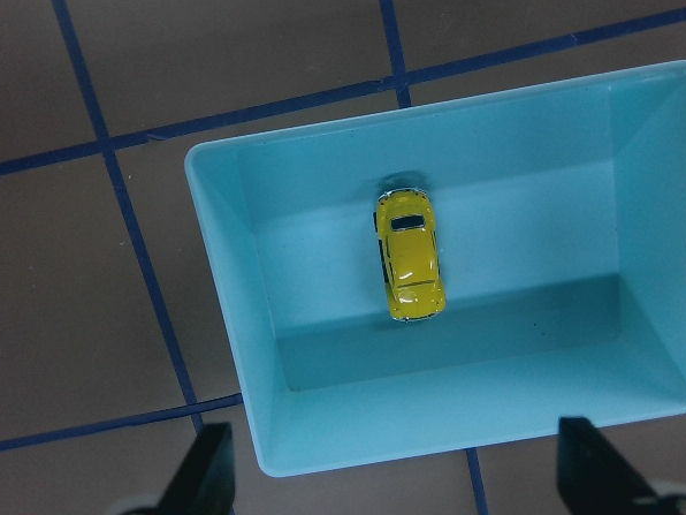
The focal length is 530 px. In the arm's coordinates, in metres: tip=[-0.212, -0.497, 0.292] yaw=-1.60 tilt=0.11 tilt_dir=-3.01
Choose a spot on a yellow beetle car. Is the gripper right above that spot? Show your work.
Yellow beetle car: at (404, 214)
Spot straight below the gripper: (361, 239)
Offset right in the image ≈ 0.033 m
Offset up in the image ≈ 0.024 m
Image right, in the arm's axes = (cos(yaw), sin(yaw)) = (cos(-1.60), sin(-1.60)) = (-0.029, -1.000)
Image up, in the arm's axes = (-sin(yaw), cos(yaw)) = (1.000, -0.029)
Move = offset right × image right + offset up × image up = 0.033 × (-0.029, -1.000) + 0.024 × (1.000, -0.029) = (0.023, -0.034) m
New position = tip + move = (-0.212, -0.497) + (0.023, -0.034) = (-0.189, -0.531) m
Distance to move = √(0.023² + (-0.034)²) = 0.041 m
Lined up (within 0.02 m)? 0.041 ≥ 0.02, so no
